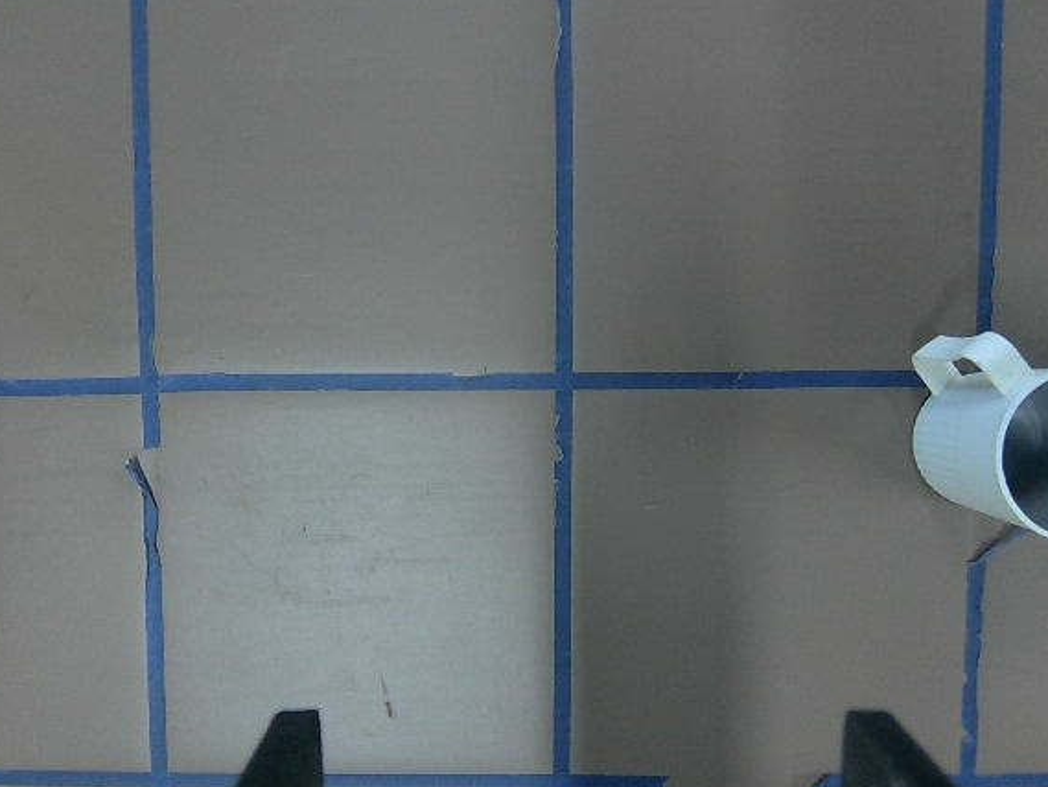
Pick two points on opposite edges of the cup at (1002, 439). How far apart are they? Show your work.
Physical size ≈ 8.7 cm
Edge pixels: (1002, 338), (1002, 518)
Size in pixels = 518 - 338 = 180 px
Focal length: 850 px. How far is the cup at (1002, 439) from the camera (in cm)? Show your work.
Depth = focal length * physical size / size in pixels = 850 * 8.7 / 180 = 41.1 cm
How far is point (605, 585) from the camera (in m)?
0.499
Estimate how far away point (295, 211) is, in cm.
48.7
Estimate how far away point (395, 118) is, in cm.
48.3
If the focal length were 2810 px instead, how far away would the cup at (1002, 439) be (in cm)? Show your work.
Depth = focal length * physical size / size in pixels = 2810 * 8.7 / 180 = 135.8 cm
